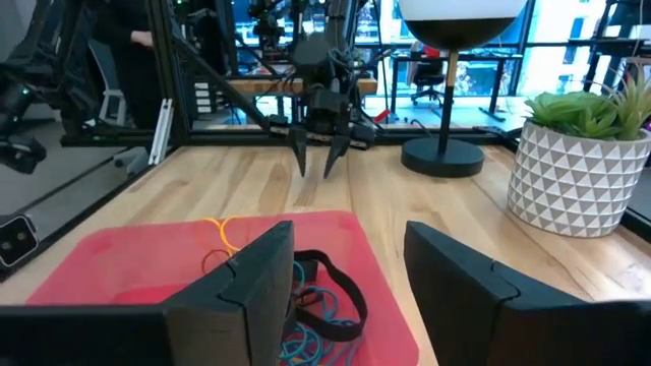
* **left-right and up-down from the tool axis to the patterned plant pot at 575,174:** 28 centimeters to the right, 7 centimeters down
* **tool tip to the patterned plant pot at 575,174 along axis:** 26 centimeters
